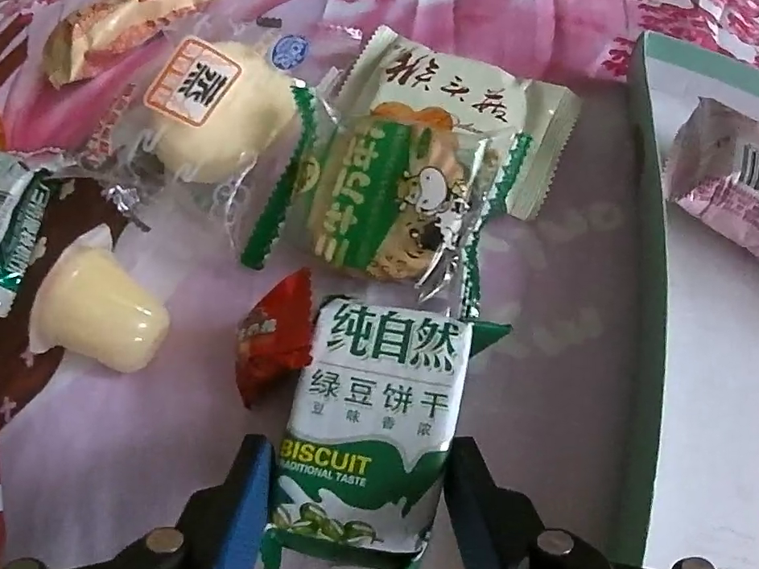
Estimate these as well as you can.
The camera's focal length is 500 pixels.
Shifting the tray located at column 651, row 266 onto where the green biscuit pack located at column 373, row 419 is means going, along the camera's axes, 8.6 centimeters left, 4.0 centimeters down and 1.5 centimeters back.
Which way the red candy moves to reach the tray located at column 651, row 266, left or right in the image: right.
